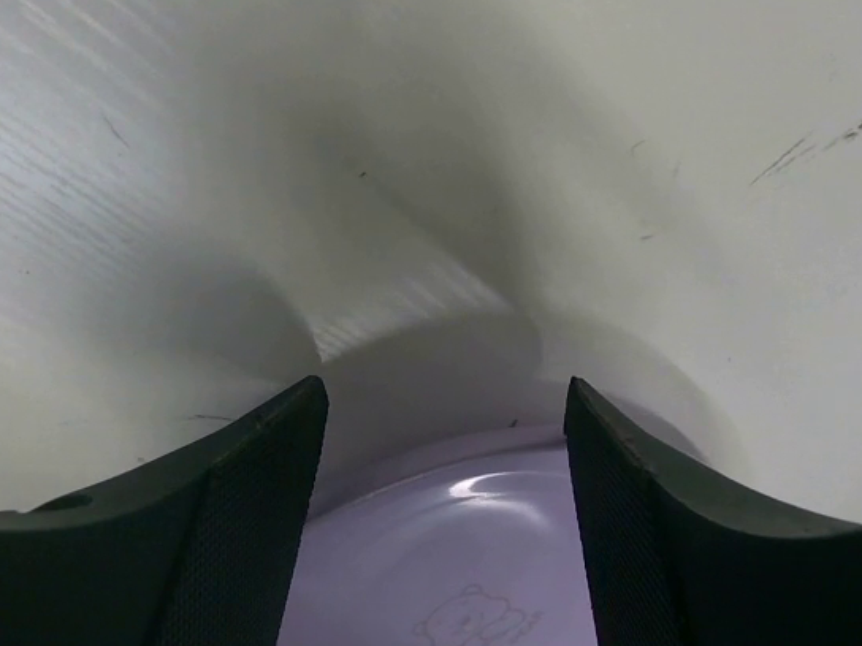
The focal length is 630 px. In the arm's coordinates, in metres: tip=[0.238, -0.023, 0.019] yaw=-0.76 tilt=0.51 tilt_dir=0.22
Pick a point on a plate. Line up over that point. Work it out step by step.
Plate: pixel (441, 581)
Going straight down, the gripper lands at: (431, 365)
Error right in the picture ~ 0.001 m
Error up in the picture ~ -0.075 m
Picture right, in the arm's axes = (cos(yaw), sin(yaw)) = (cos(-0.76), sin(-0.76)) = (0.725, -0.689)
Picture up, in the arm's axes = (-sin(yaw), cos(yaw)) = (0.689, 0.725)
Move = error right * picture right + error up * picture up = 0.001 * (0.725, -0.689) + (-0.075) * (0.689, 0.725) = (-0.051, -0.055) m
Target = tip + move = (0.238, -0.023) + (-0.051, -0.055) = (0.187, -0.078) m
Length of the move = sqrt((-0.051)**2 + (-0.055)**2) = 0.075 m
Lined up before the move (within 0.02 m)? 0.075 >= 0.02, so no
